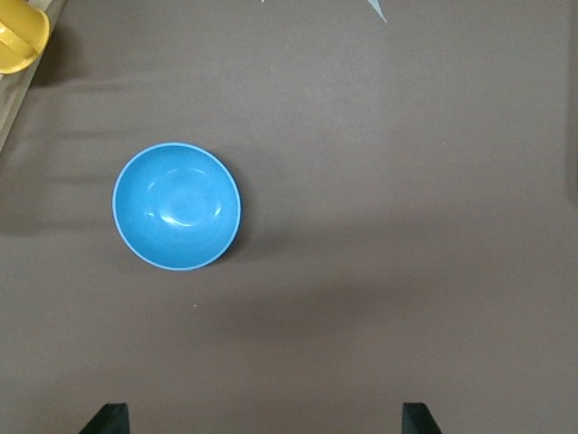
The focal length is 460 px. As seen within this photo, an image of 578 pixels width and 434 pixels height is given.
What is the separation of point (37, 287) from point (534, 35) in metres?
0.63

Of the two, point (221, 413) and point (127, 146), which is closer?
point (127, 146)

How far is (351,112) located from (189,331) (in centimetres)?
31.9

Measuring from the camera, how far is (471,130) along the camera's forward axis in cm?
51.5

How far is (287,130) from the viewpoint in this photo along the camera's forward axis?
0.52m

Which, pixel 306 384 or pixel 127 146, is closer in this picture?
pixel 127 146

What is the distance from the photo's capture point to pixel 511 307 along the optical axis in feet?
1.78

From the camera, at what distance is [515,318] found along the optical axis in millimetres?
543

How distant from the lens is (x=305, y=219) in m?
0.53

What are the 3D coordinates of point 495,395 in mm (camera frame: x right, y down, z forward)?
(256, 221, 557)

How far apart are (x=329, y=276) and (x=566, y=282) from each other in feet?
0.93

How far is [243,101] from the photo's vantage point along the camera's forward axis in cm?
51.7

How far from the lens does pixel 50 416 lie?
1.891 ft

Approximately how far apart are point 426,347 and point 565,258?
0.19 m

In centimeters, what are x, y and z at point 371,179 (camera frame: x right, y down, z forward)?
(9.4, -4.1, 52.5)

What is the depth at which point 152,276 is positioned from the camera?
21.55 inches

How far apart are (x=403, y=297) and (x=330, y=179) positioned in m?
0.16

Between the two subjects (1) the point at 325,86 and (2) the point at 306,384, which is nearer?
(1) the point at 325,86

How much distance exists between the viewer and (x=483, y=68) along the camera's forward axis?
0.51 m

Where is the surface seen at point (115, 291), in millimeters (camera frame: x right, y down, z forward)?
(-207, 89, 551)

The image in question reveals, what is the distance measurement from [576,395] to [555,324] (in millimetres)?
99
